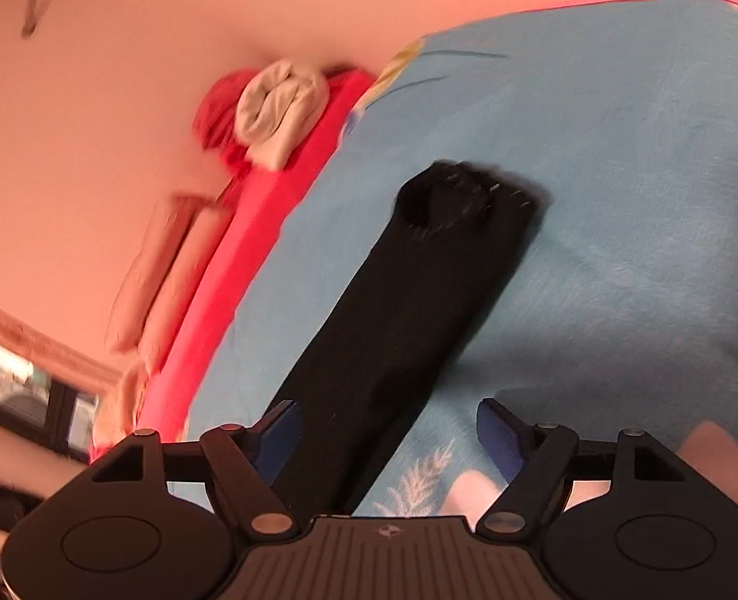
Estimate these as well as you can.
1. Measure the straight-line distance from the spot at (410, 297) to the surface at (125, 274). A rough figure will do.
roughly 156 centimeters
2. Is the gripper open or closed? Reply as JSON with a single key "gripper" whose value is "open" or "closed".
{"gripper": "open"}
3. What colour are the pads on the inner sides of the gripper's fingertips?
They are dark blue.
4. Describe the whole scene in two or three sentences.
A long black piece of fabric with an open end lies on a blue sheet with a printed pattern, in front of a two-fingered gripper. Beyond the sheet is a bright pinkish-red edge with rolled or bundled fabric on it, next to a pinkish wall. Part of a window with a dark frame shows at the left.
